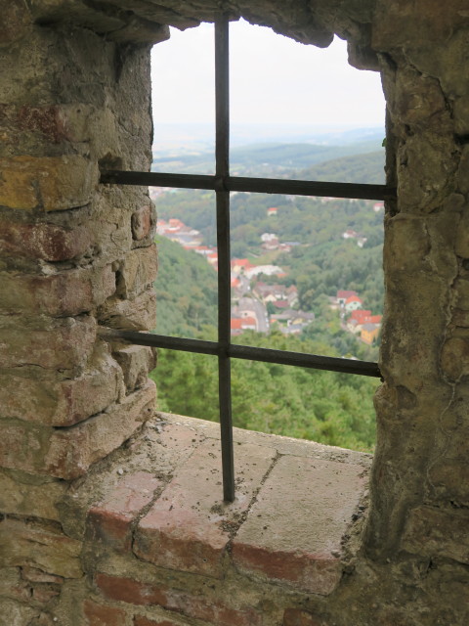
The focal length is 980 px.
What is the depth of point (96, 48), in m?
1.437
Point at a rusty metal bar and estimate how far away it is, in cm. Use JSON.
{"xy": [223, 248], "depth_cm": 140.4}
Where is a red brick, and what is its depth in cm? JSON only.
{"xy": [199, 511], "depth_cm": 149.4}
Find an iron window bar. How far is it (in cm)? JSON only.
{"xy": [225, 268], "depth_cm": 141.1}
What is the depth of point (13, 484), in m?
1.537
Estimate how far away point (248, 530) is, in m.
1.447
